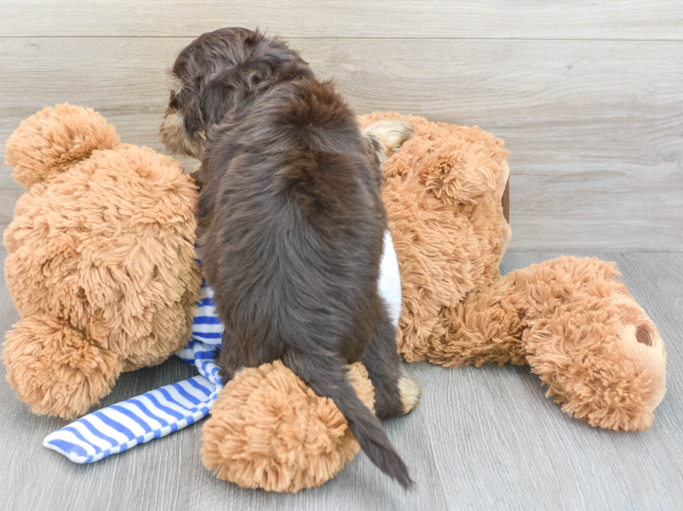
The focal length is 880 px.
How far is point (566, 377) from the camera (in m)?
0.616
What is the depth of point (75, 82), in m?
0.789
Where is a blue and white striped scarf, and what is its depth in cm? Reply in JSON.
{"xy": [185, 393], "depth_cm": 63.6}
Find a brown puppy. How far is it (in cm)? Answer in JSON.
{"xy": [290, 221], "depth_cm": 54.3}
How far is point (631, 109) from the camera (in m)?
0.792
